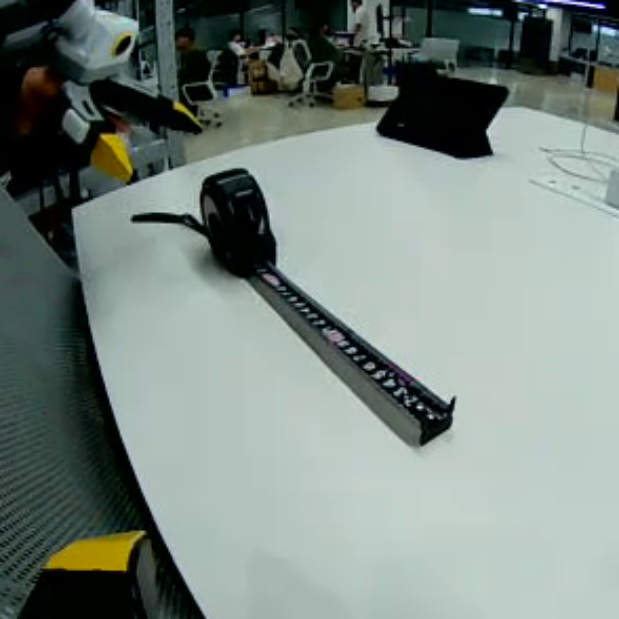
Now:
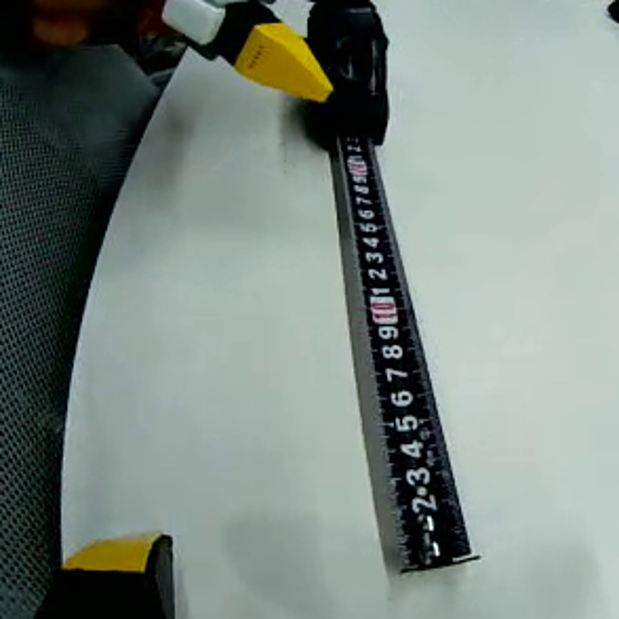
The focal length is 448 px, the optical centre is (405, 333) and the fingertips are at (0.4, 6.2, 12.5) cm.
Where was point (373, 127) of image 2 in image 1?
[268, 254]
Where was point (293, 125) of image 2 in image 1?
[205, 267]
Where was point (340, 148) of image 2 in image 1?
[253, 272]
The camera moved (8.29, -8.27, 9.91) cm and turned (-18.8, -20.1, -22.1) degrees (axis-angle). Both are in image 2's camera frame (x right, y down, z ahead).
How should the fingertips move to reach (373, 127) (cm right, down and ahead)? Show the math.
Match in image 1: (268, 254)
Lens distortion: noticeable, but triangulation still works here
Corrected for the turn = (268, 254) rotated by (18.8, 20.1, 22.1) degrees = (494, 73)
Parallax in x = 494 − 373 = 121 px
Pixels from centre = 494 − 405 = 89 px
Depth = (focal length × move right − pixels from centre × move ahead) ÷ parallax = (448 × 8.29 − 89 × 9.91) ÷ 121 = (3713.92 − 881.99) ÷ 121 = 2831.93 ÷ 121 = 23.4 cm
Right of the camera ≈ -1.8 cm
Down from the camera ≈ -11.7 cm
Offset = (right, down, depth) − fingertips = (-1.8, -11.7, 23.4) − (0.4, 6.2, 12.5) = (-2.2, -17.9, 10.9) cm
Is that point where the fingertips would close? no
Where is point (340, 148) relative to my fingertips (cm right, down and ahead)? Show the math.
Match in image 1: (253, 272)
Lens distortion: noticeable, but triangulation still works here
Corrected for the turn = (253, 272) rotated by (18.8, 20.1, 22.1) degrees = (471, 90)
Parallax in x = 471 − 340 = 131 px
Pixels from centre = 471 − 405 = 66 px
Depth = (focal length × move right − pixels from centre × move ahead) ÷ parallax = (448 × 8.29 − 66 × 9.91) ÷ 131 = (3713.92 − 654.06) ÷ 131 = 3059.86 ÷ 131 = 23.4 cm
Right of the camera ≈ -3.7 cm
Down from the camera ≈ -10.4 cm
Offset = (right, down, depth) − fingertips = (-3.7, -10.4, 23.4) − (0.4, 6.2, 12.5) = (-4.1, -16.6, 10.9) cm
Is that point where the fingertips would close? no
